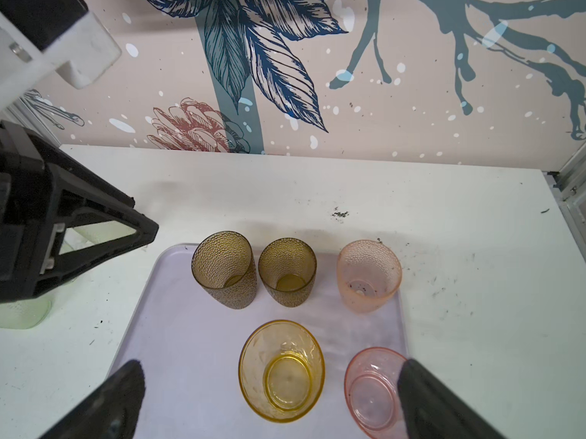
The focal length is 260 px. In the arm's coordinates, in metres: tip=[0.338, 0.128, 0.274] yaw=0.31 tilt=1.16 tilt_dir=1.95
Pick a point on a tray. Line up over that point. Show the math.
Tray: at (187, 336)
Where the gripper would land: (298, 417)
Gap right in the image ≈ -0.156 m
Gap up in the image ≈ 0.097 m
Image right, in the arm's axes = (cos(yaw), sin(yaw)) = (cos(0.31), sin(0.31)) = (0.952, 0.305)
Image up, in the arm's axes = (-sin(yaw), cos(yaw)) = (-0.305, 0.952)
Move = gap right × image right + gap up × image up = -0.156 × (0.952, 0.305) + 0.097 × (-0.305, 0.952) = (-0.178, 0.045) m
New position = tip + move = (0.338, 0.128) + (-0.178, 0.045) = (0.160, 0.173) m
Length of the move = √((-0.178)² + 0.045²) = 0.184 m
Lined up before the move (within 0.02 m)? 0.184 ≥ 0.02, so no
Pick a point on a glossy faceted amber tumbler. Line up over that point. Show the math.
Glossy faceted amber tumbler: at (223, 264)
Where the gripper would land: (298, 417)
Gap right in the image ≈ -0.099 m
Gap up in the image ≈ 0.177 m
Image right, in the arm's axes = (cos(yaw), sin(yaw)) = (cos(0.31), sin(0.31)) = (0.952, 0.305)
Image up, in the arm's axes = (-sin(yaw), cos(yaw)) = (-0.305, 0.952)
Move = gap right × image right + gap up × image up = -0.099 × (0.952, 0.305) + 0.177 × (-0.305, 0.952) = (-0.148, 0.138) m
New position = tip + move = (0.338, 0.128) + (-0.148, 0.138) = (0.190, 0.266) m
Length of the move = √((-0.148)² + 0.138²) = 0.202 m
Lined up before the move (within 0.02 m)? 0.202 ≥ 0.02, so no
